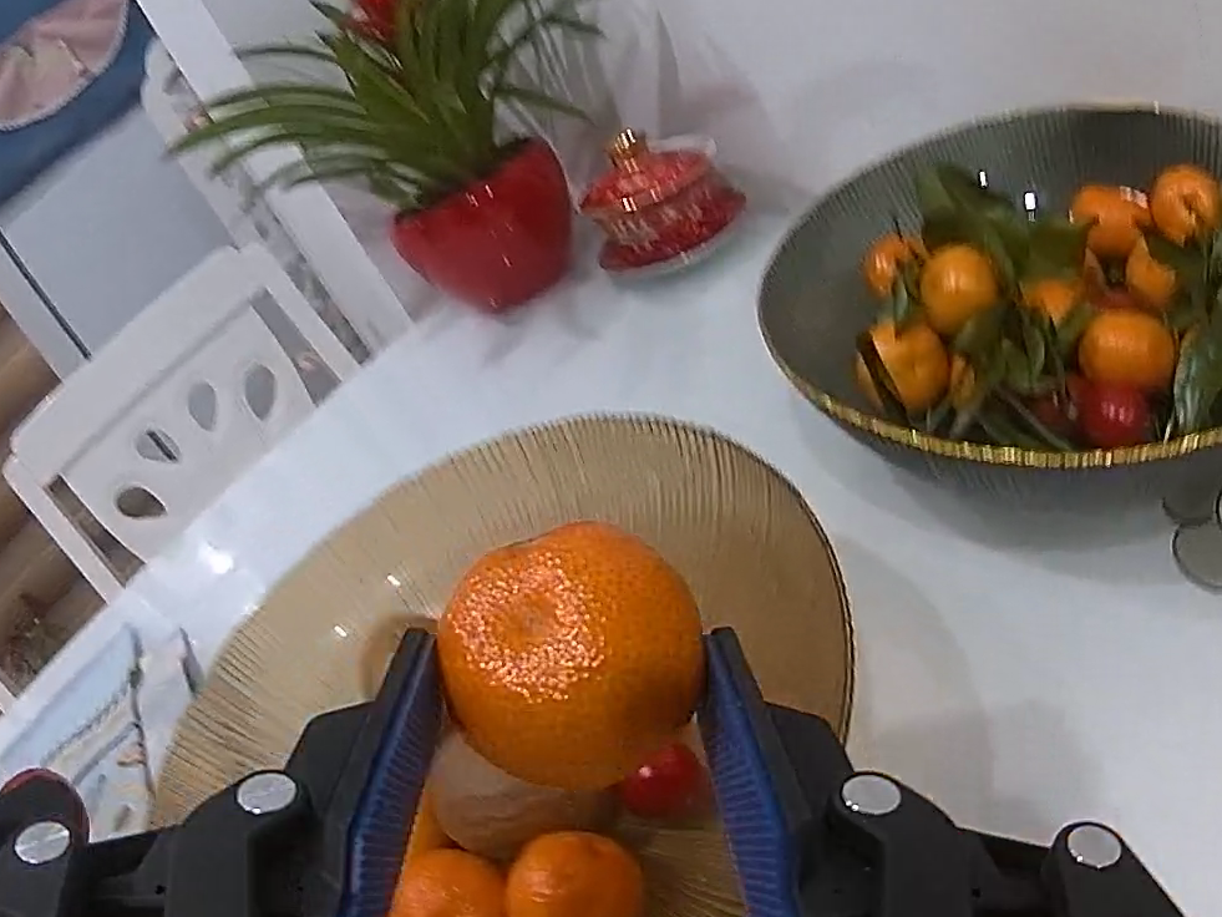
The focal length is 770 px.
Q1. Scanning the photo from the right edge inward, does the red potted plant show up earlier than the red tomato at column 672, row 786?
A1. No

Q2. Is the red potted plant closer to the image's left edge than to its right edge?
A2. Yes

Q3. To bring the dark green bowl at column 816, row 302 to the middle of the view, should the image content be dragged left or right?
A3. Left

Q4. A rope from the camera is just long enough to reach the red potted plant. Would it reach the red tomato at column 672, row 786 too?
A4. Yes

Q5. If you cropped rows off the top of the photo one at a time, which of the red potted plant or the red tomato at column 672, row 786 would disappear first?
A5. The red potted plant

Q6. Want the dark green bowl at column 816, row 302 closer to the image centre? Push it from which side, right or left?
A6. Right

